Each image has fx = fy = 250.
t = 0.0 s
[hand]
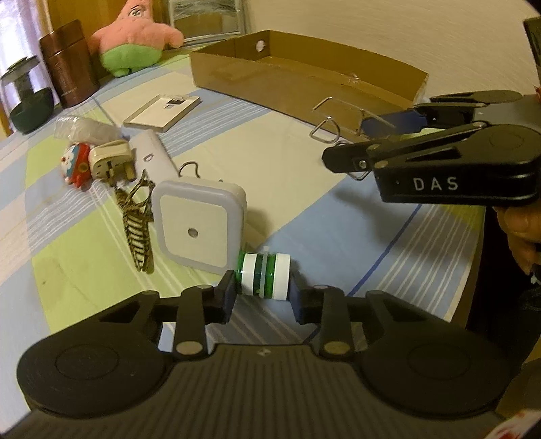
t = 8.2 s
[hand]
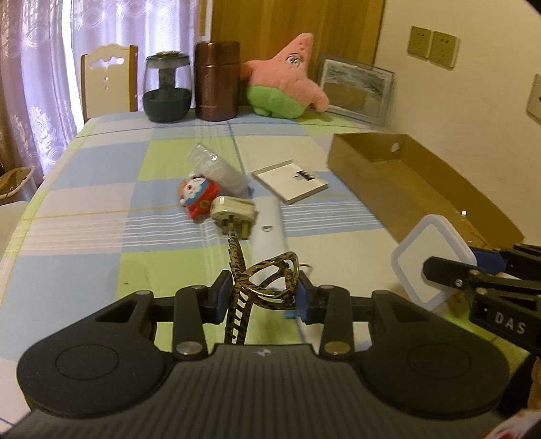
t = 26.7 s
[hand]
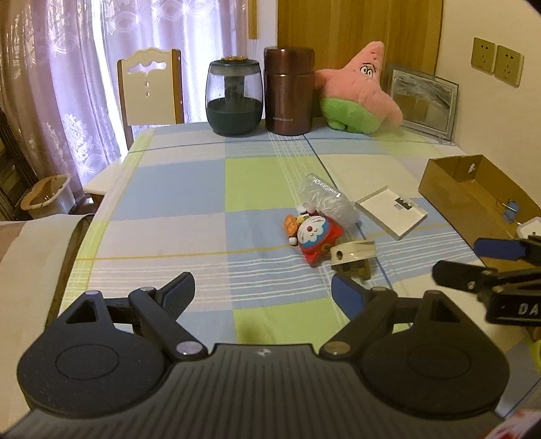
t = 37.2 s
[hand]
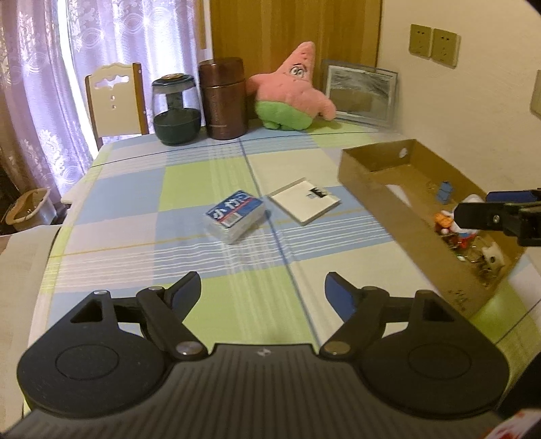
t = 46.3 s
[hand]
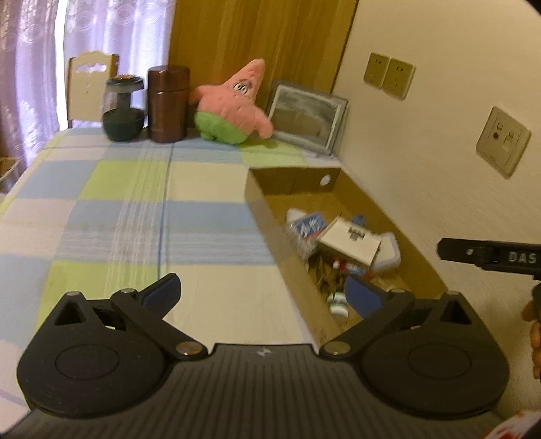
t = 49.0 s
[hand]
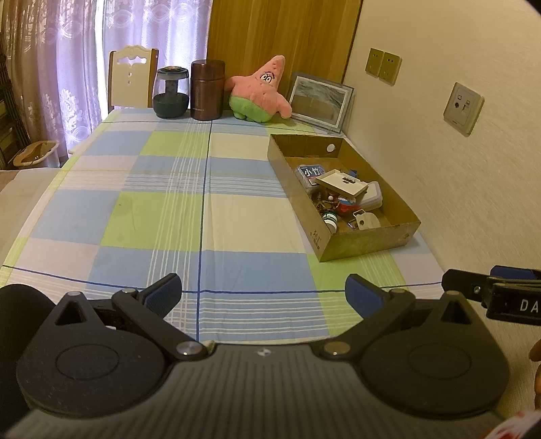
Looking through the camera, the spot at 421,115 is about 0.466 meters away.
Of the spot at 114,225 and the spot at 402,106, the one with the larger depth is the spot at 402,106.
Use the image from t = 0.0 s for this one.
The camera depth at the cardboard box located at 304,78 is 0.246 meters.
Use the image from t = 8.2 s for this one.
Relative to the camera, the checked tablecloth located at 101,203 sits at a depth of 0.309 meters.
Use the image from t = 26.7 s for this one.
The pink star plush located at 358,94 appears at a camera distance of 0.464 meters.
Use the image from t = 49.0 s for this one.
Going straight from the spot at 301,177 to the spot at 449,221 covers 0.323 meters.
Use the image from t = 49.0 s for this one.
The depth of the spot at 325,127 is 0.809 meters.
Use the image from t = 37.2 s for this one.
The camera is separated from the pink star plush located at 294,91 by 0.529 meters.
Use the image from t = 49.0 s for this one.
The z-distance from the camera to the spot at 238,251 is 0.392 meters.
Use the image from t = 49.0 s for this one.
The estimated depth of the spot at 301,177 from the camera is 0.491 meters.
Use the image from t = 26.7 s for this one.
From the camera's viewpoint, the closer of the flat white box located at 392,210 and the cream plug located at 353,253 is the cream plug.
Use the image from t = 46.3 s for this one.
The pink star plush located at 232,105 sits 0.557 meters from the camera.
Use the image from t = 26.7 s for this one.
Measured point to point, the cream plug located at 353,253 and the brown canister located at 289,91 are 0.370 meters apart.
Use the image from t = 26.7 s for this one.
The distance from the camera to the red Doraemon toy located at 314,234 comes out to 0.258 meters.
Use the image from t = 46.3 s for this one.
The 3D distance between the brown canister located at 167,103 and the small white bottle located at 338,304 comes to 0.553 meters.
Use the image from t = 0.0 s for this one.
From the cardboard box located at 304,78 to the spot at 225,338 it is 0.260 meters.
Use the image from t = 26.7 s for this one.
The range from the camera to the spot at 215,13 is 0.982 meters.
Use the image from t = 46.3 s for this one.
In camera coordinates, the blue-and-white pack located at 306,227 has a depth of 0.362 meters.
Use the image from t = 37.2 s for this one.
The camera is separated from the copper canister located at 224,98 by 0.523 meters.
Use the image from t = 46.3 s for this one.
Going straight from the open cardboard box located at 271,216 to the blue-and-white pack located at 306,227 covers 0.054 meters.
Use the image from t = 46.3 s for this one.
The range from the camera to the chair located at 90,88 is 0.938 meters.
